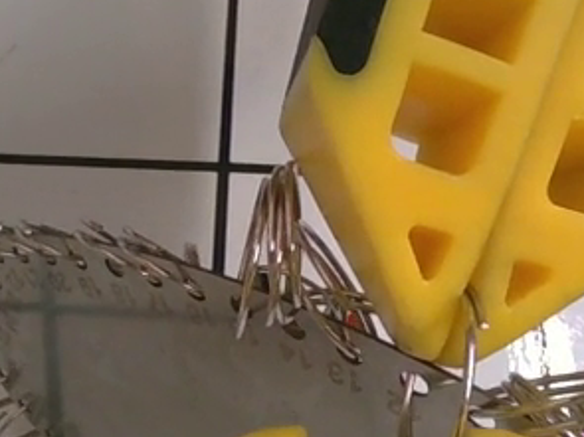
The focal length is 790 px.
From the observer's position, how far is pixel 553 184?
0.098 metres

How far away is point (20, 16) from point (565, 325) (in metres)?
0.217

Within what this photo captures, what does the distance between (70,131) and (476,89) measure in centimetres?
20.6

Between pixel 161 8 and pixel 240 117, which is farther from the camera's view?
pixel 161 8

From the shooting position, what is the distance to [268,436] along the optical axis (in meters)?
0.090

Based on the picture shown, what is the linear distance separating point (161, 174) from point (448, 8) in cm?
18.5

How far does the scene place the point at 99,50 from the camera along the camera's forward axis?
0.283 m

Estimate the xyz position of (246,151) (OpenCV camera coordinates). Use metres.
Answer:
(-0.015, -0.023, 0.267)

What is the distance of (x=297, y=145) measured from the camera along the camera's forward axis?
95mm

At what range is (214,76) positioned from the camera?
282mm

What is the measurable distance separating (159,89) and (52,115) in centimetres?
3.6

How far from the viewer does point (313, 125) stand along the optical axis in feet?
0.283

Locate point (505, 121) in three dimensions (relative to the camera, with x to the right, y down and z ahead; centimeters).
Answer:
(2.3, -1.0, 8.2)

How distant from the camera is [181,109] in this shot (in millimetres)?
273

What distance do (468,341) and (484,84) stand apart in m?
0.029

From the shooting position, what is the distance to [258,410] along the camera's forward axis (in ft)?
0.408

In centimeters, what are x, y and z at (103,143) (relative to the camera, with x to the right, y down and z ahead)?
(-6.1, -2.5, 26.5)

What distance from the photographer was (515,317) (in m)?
0.090

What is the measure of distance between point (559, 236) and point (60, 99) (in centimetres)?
21.8
